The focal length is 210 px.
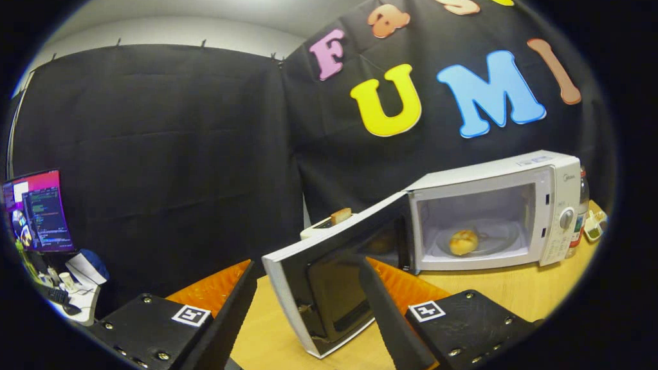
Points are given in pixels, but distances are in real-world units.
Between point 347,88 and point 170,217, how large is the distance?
3.302 ft

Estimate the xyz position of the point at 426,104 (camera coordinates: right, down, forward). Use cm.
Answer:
(35.9, -32.6, 65.4)

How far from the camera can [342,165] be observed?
96.1 cm

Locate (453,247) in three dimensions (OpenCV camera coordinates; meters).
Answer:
(0.280, 0.159, 0.393)

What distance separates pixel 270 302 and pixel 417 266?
359mm

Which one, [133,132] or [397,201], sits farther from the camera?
[133,132]

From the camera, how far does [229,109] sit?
896mm

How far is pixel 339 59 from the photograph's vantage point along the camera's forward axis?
883 millimetres

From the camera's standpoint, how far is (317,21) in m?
1.872

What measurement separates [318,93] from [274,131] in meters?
0.326

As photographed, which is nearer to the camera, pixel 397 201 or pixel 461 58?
pixel 397 201

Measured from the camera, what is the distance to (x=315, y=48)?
3.205 ft

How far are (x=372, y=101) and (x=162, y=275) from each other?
4.000 feet

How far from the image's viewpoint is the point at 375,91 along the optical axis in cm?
78.4

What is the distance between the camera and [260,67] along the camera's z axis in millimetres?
1058

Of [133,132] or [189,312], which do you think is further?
[133,132]

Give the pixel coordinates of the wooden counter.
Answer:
[289,351]

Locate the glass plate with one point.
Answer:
(485,243)

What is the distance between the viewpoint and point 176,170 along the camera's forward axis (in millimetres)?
704
